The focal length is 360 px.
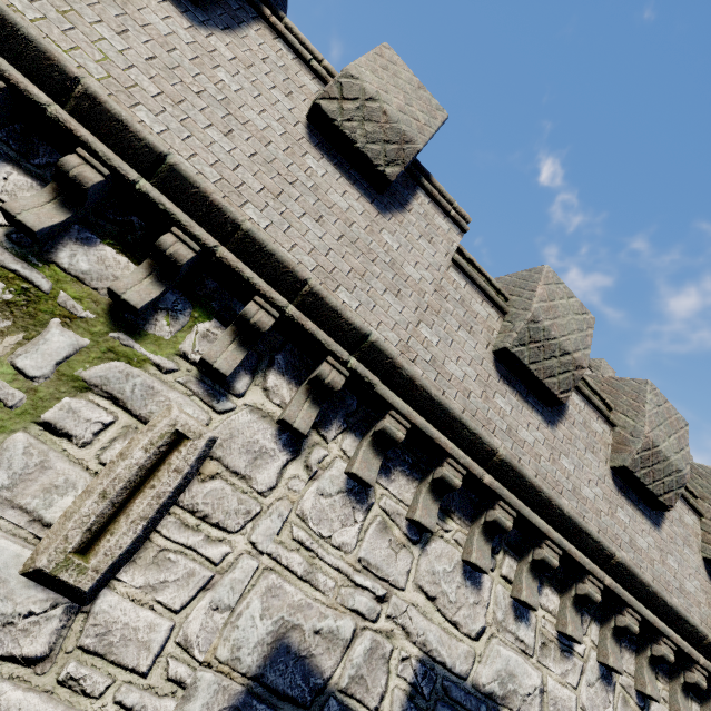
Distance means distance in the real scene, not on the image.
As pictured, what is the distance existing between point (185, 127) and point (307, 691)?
568 centimetres

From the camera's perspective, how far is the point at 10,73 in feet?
10.1

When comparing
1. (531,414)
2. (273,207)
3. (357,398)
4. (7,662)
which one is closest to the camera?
(7,662)

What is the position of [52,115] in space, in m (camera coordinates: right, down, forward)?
(-2.69, -2.14, 3.17)

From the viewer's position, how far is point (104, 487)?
9.41ft

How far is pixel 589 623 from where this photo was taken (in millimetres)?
5391

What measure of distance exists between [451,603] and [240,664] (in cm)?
249

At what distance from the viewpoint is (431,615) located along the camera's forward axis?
4.15m

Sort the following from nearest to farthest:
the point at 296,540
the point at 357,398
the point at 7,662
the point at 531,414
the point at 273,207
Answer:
the point at 7,662 → the point at 296,540 → the point at 273,207 → the point at 357,398 → the point at 531,414

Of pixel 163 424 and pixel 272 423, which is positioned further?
pixel 272 423

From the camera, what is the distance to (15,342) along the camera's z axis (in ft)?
9.67

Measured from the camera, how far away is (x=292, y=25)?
4.97 metres

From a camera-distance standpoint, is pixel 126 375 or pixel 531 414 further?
pixel 531 414

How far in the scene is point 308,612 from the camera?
3.51m

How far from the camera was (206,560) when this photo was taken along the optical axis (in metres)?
3.19

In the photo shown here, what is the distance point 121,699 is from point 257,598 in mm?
1113

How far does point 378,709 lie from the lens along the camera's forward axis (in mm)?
3592

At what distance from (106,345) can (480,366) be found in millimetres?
4397

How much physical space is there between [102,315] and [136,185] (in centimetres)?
127

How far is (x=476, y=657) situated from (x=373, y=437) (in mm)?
2951

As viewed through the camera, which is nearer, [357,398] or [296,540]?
[296,540]

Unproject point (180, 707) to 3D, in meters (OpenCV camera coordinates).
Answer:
(-1.40, 2.83, 2.86)

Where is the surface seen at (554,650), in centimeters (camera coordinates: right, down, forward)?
(276, 408, 492)
